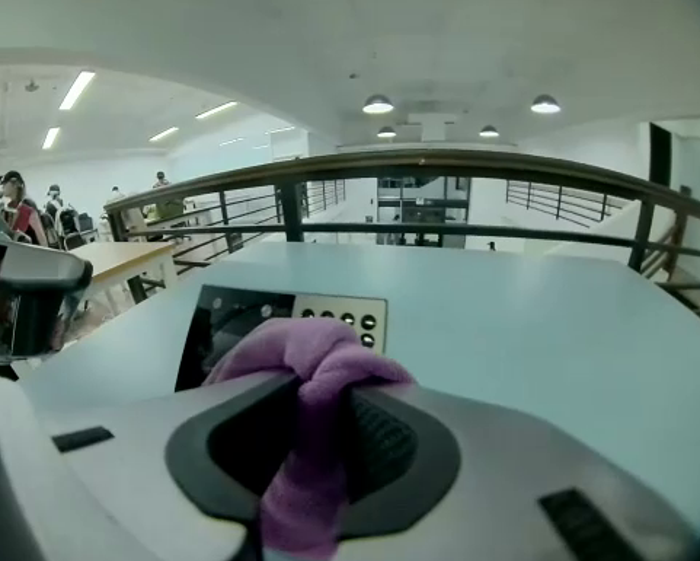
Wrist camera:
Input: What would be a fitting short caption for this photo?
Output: Robot gripper holding a purple cloth
Input: Which has the larger distance to the camera, the spot at pixel <512, 283> or the spot at pixel <316, 59>?
Output: The spot at pixel <316, 59>
Input: In three-dimensional space, how far apart are the spot at pixel <316, 59> and the spot at pixel <472, 92>?
Output: 3.39 meters
Input: how far is it the spot at pixel <448, 197> to the railing seen at <431, 168>
Output: 7.76 meters
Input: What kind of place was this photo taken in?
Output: It is a large, bright indoor space with white walls, overlooking an open area.
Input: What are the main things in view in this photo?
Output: Purple cloth, gripper, stove-like panel, tables, railings, ceiling lights, people
Input: please estimate depth for the railing seen at <431, 168>
Output: 0.57 meters
